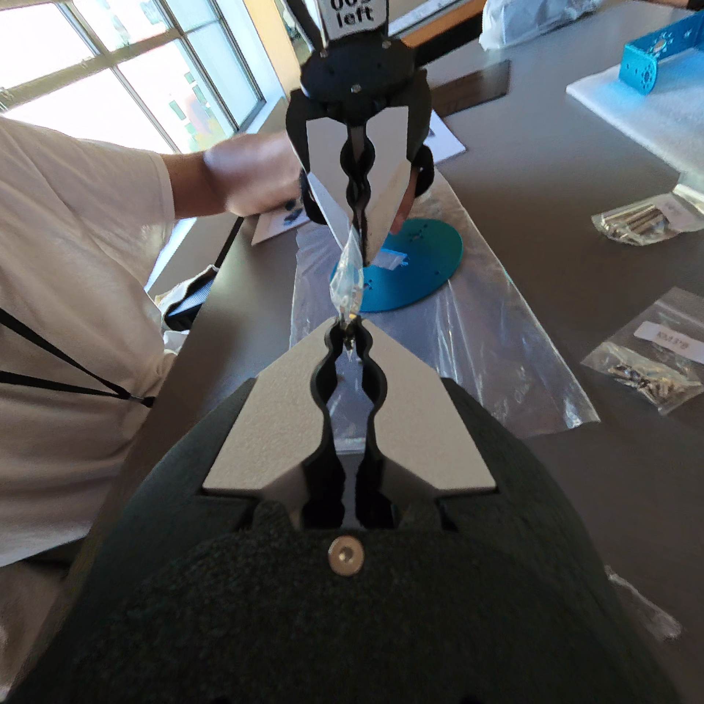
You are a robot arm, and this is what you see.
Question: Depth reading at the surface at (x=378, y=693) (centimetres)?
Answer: Along the camera's viewing axis, the surface at (x=378, y=693) is 3.7 cm out.

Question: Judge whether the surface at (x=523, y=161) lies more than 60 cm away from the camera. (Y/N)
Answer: N.

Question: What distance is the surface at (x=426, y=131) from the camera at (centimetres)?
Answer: The range from the camera to the surface at (x=426, y=131) is 17.5 cm.

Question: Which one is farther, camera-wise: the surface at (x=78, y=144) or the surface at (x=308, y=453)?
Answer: Ranking the surface at (x=78, y=144) and the surface at (x=308, y=453) by depth, the farther comes out as the surface at (x=78, y=144).

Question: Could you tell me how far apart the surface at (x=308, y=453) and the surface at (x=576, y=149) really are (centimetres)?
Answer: Straight-line distance, the surface at (x=308, y=453) to the surface at (x=576, y=149): 34.4 cm.

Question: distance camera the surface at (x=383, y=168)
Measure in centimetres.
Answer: The depth of the surface at (x=383, y=168) is 16.8 cm.

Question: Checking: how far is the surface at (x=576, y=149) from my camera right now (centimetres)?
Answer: As far as I can tell, the surface at (x=576, y=149) is 25.8 cm from the camera.

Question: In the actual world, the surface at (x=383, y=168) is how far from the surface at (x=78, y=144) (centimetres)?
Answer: Measured point to point, the surface at (x=383, y=168) and the surface at (x=78, y=144) are 39.8 cm apart.

